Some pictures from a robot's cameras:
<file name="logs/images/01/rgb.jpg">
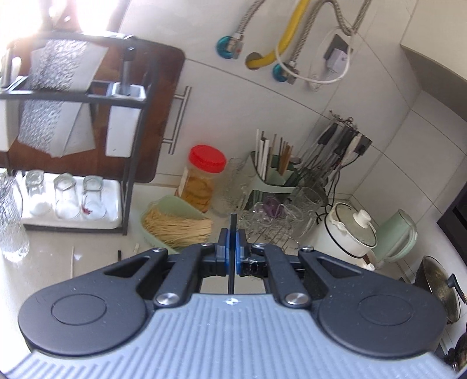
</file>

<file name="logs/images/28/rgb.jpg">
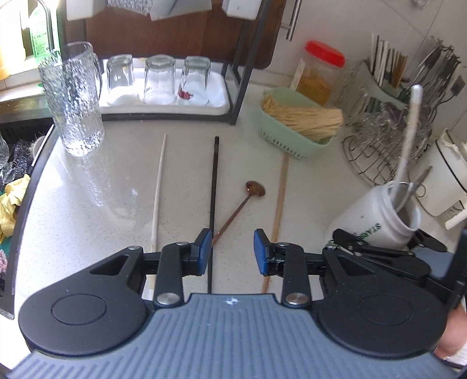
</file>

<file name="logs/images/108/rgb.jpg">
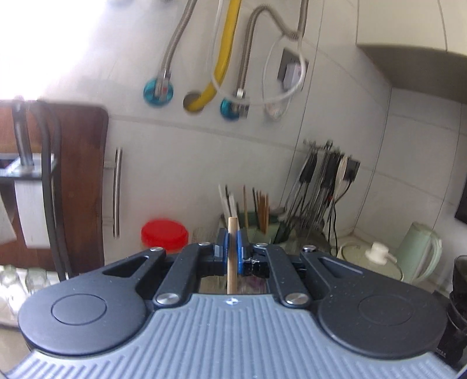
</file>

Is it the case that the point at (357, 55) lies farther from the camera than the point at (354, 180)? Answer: no
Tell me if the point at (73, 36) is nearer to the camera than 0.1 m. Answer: no
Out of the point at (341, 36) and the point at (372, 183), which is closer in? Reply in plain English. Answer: It's the point at (341, 36).
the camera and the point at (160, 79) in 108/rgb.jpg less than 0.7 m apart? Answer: yes
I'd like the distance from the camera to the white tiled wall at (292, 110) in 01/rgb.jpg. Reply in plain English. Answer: About 0.605 m.
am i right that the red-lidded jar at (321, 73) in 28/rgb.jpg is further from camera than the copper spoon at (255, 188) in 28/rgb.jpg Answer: yes
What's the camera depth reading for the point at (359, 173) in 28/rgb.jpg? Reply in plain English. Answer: About 0.414 m.
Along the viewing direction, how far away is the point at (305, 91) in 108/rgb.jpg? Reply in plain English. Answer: About 0.552 m.
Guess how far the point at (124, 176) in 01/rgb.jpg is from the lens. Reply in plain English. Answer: Roughly 0.433 m.
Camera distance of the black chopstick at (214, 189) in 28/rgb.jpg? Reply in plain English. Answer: The camera is 0.312 m from the black chopstick at (214, 189) in 28/rgb.jpg.
